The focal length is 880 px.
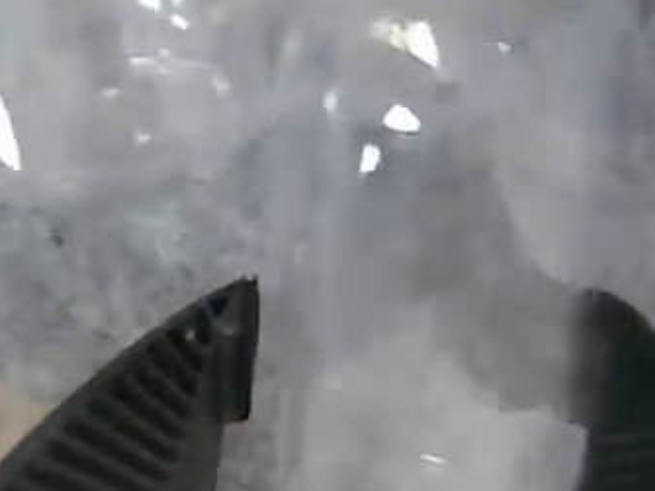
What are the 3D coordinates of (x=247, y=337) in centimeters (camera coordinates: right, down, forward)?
(-1.1, 1.3, 12.8)

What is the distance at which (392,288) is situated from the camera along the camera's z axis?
0.465 feet

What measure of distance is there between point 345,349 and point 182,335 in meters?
0.03

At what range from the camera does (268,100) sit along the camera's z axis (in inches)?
5.25

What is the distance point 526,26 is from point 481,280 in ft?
0.14

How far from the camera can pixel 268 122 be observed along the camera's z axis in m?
0.14

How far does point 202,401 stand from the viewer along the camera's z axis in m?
0.11

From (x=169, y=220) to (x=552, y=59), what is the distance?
65mm

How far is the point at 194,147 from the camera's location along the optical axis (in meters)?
0.14

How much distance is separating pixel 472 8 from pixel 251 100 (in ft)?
0.12

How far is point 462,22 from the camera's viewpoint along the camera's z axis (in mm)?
127

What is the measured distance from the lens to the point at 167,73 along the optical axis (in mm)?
132

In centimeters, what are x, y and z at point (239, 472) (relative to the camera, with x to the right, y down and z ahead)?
(-1.5, 3.9, 15.6)

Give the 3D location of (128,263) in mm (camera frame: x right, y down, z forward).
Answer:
(-33, 3, 149)

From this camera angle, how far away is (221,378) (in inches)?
4.77

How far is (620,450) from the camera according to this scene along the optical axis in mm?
99

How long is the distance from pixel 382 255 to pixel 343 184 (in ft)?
0.04

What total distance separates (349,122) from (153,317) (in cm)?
4.9
